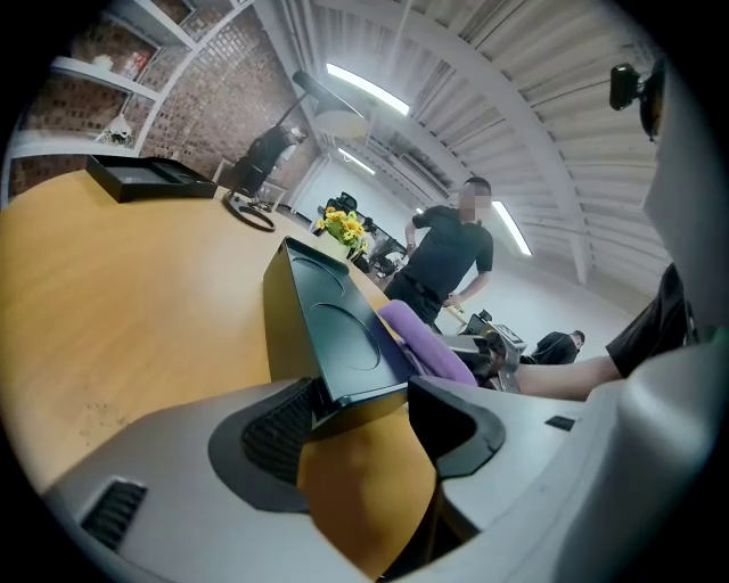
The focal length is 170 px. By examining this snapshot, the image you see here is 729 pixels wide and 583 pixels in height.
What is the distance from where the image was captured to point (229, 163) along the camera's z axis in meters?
1.806

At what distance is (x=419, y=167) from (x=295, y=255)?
4261mm

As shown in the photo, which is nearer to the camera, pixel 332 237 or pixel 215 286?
pixel 215 286

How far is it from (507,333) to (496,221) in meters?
4.139

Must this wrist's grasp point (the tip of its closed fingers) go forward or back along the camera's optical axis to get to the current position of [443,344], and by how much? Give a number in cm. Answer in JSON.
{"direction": "forward", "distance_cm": 9.3}

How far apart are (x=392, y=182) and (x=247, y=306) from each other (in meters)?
5.419

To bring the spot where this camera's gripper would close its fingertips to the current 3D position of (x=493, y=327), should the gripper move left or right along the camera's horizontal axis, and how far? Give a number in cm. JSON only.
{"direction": "right", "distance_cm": 20.0}

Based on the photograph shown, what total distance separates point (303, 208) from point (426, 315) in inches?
196.28

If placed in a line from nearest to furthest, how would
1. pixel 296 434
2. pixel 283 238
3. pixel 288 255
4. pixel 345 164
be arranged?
pixel 296 434 < pixel 288 255 < pixel 283 238 < pixel 345 164

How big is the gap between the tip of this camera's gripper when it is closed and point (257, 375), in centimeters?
11.5

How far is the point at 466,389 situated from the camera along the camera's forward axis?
65mm

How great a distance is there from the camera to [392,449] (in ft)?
0.508

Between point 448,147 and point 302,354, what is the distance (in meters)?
3.716

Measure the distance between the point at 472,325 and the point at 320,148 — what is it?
609.4 centimetres

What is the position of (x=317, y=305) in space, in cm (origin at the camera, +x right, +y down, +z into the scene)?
(-3.8, 1.3, 13.8)

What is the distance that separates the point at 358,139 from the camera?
3.396 metres

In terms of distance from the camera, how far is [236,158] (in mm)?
2003

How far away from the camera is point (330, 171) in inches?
173.26

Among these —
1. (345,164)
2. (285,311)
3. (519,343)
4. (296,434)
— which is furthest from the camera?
(345,164)

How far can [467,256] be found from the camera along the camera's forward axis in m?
0.960

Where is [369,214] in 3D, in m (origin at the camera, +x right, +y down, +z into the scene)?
(0.152, -2.165, 4.703)

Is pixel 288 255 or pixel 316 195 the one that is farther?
pixel 316 195

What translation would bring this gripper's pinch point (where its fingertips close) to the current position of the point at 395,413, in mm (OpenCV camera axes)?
(36, 120, 98)

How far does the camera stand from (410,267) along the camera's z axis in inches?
42.56

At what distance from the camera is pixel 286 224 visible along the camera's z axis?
65.6 centimetres

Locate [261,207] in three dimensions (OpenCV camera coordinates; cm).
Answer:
(-39.9, -32.0, 57.5)

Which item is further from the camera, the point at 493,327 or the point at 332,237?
the point at 332,237
